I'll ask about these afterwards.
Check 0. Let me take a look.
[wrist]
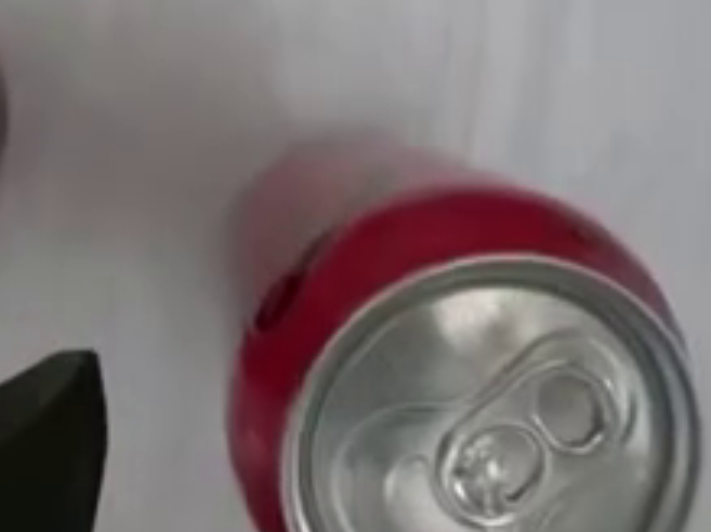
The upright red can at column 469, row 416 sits 124 millimetres from the camera.
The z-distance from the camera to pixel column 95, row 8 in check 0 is 224 millimetres.
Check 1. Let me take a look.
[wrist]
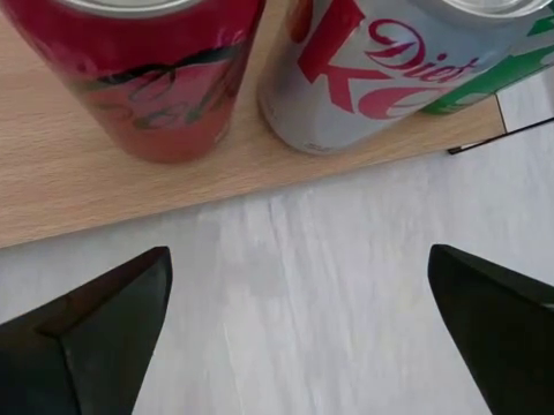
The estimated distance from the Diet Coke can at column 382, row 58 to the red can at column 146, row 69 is 62 millimetres.
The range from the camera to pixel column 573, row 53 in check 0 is 243 millimetres.
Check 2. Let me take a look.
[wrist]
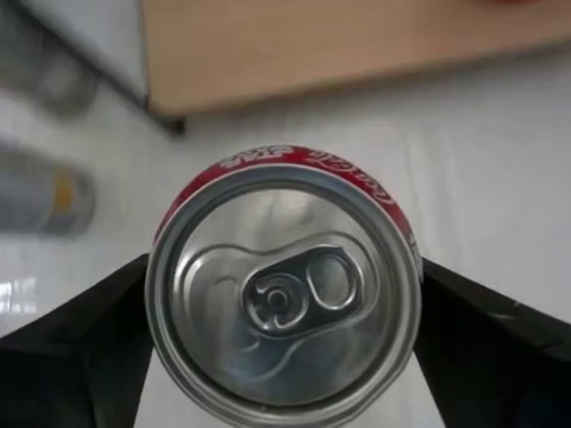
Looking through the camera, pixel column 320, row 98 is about 263 millimetres away.
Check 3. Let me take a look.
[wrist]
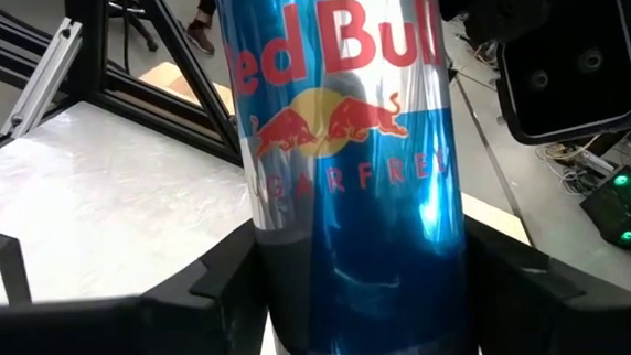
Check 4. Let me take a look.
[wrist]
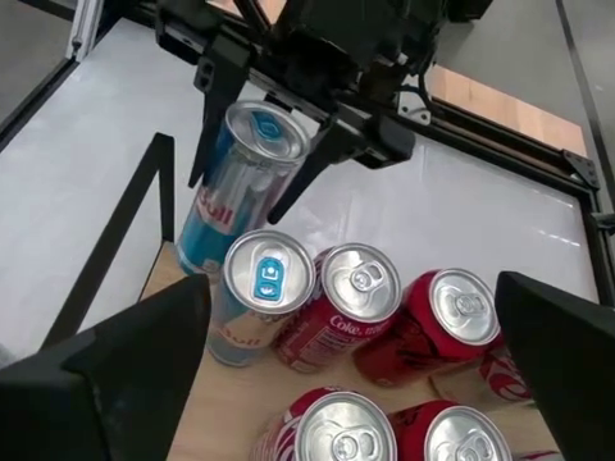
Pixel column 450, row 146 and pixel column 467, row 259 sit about 189 millimetres from each other.
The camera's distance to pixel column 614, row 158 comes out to 2445 millimetres.
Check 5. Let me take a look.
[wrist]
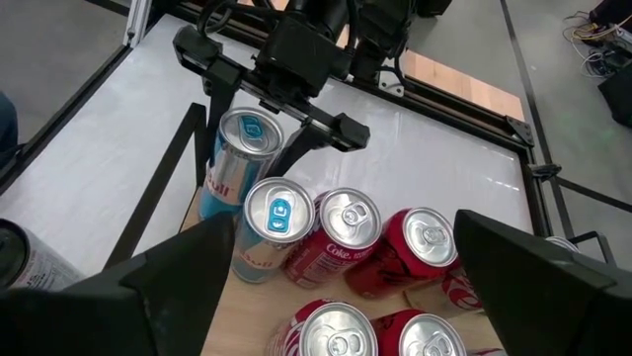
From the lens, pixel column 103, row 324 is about 50 millimetres away.
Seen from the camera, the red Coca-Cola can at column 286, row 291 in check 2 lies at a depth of 82 millimetres.
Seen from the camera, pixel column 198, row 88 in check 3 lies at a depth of 455 millimetres.
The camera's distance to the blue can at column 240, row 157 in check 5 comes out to 236 millimetres.
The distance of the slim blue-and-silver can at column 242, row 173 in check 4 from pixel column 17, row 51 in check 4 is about 1729 millimetres.
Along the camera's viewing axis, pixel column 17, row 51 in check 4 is 1499 millimetres out.
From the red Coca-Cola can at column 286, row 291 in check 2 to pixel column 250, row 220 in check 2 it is 17 millimetres.
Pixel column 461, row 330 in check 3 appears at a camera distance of 78 millimetres.
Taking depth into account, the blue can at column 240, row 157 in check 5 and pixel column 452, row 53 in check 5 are 2809 millimetres apart.
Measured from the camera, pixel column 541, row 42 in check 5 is 3219 millimetres away.
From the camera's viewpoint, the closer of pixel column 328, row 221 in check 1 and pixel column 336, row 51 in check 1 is pixel column 336, row 51 in check 1.
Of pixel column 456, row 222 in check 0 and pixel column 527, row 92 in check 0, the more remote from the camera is pixel column 527, row 92 in check 0.
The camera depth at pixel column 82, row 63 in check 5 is 1405 millimetres.
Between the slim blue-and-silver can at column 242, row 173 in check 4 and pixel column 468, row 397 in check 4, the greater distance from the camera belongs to pixel column 468, row 397 in check 4.
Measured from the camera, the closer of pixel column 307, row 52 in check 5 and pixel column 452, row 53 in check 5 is pixel column 307, row 52 in check 5.
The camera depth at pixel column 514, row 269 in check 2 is 245 millimetres.
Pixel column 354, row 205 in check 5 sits 265 millimetres from the camera.
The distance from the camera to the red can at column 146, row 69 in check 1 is 84 millimetres.
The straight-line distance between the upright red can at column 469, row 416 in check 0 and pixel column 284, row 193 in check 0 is 121 millimetres.
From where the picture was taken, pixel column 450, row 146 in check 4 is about 610 millimetres away.
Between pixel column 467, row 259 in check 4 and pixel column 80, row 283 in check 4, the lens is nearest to pixel column 80, row 283 in check 4.
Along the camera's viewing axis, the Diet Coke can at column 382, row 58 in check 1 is 102 millimetres out.
